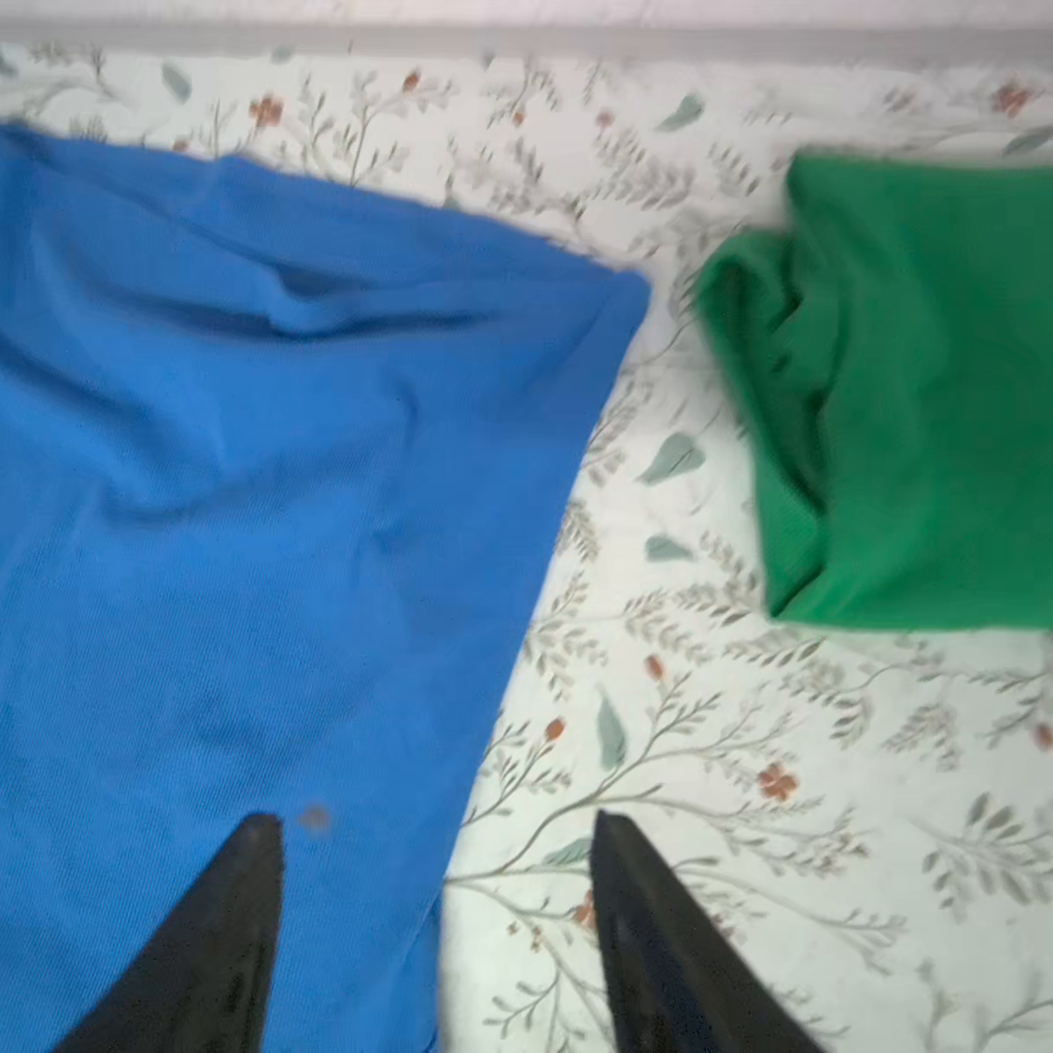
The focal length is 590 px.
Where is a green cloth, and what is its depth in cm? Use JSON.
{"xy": [1002, 348], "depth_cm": 22.5}
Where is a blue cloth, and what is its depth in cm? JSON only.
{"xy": [230, 397], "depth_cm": 29.0}
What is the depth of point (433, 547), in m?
0.27
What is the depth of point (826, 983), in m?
0.23
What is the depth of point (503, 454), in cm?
27.6
